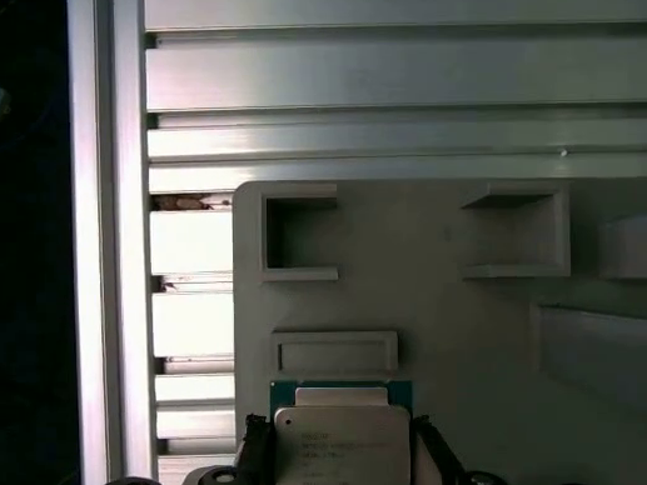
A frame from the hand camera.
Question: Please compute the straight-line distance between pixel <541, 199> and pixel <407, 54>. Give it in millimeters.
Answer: 97 mm.

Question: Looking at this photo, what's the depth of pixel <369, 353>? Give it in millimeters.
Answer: 221 mm.

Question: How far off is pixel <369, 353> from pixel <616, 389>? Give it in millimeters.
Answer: 96 mm.

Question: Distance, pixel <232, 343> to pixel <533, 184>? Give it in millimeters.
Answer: 152 mm.

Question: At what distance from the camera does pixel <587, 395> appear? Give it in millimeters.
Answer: 234 mm.

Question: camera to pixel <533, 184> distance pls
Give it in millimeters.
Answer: 202 mm.

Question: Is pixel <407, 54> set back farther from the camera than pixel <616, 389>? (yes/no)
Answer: Yes.

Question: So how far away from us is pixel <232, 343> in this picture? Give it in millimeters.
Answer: 237 mm.

